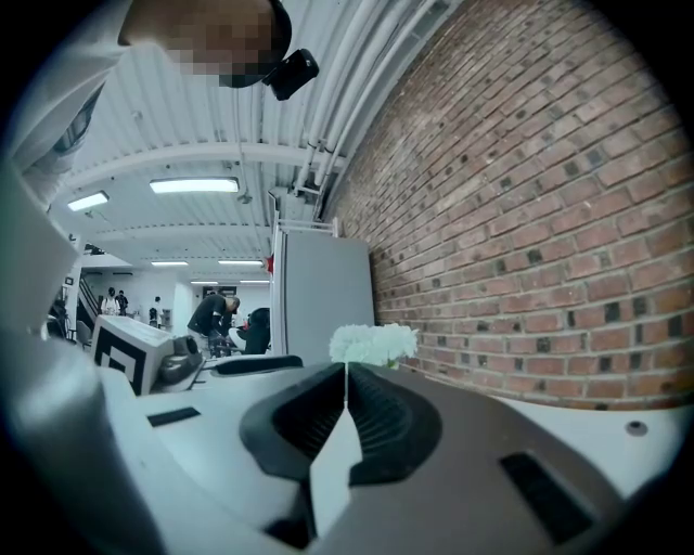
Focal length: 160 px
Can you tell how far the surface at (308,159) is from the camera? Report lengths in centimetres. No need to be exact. 136 centimetres
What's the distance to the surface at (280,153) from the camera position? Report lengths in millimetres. 1461 millimetres
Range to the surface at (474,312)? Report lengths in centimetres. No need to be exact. 46 centimetres
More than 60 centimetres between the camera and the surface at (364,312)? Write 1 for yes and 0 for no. 1
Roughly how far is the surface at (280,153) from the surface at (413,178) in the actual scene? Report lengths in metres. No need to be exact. 1.58 metres
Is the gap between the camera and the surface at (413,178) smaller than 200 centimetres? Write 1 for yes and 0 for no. 1
